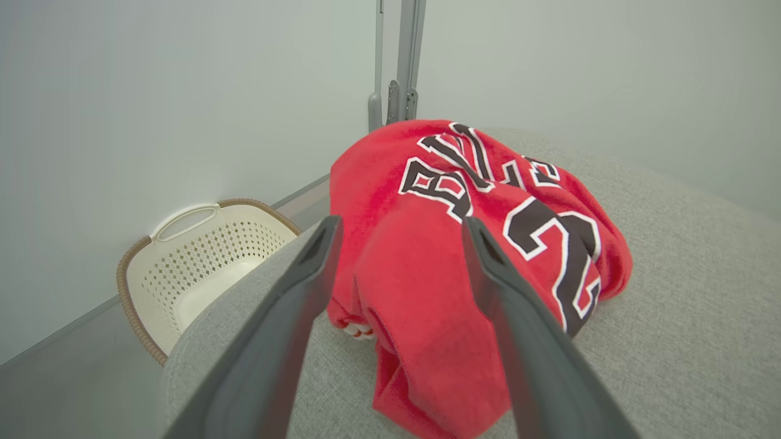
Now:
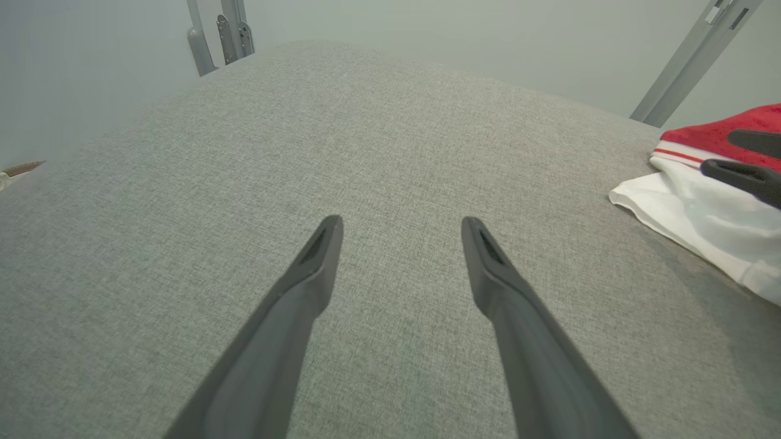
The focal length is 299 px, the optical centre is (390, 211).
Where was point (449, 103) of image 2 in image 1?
[711, 253]
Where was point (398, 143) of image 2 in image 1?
[669, 314]
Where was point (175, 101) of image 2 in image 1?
hidden
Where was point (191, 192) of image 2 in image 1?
hidden
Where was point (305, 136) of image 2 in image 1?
hidden
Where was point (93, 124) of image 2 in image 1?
[284, 170]
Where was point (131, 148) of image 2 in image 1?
hidden
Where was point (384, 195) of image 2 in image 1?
[676, 402]
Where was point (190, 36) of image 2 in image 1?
[370, 101]
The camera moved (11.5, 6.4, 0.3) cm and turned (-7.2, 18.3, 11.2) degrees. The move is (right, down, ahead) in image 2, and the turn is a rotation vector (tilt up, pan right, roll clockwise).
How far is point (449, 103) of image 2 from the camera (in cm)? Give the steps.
Match in image 1: (711, 253)
Lens distortion: too large to triangulate
Depth by eye ≈ 29.6 cm
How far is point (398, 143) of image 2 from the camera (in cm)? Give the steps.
Match in image 1: (669, 314)
Lens distortion: too large to triangulate
Depth by eye ≈ 23.8 cm
